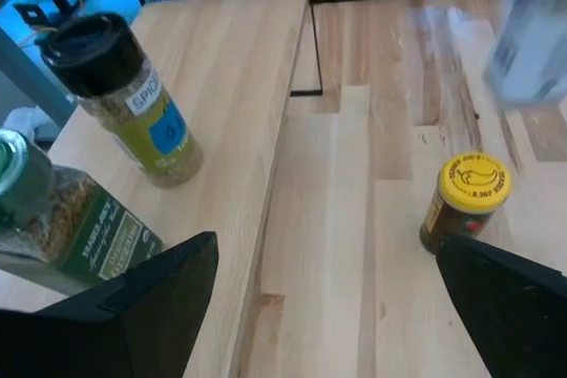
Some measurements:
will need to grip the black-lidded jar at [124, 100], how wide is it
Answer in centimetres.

4.1 cm

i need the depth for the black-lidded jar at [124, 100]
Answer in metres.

0.184 m

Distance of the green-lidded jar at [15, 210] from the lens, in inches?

4.7 in

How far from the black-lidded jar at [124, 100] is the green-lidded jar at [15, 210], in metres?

0.086 m

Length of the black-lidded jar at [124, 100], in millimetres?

111 mm

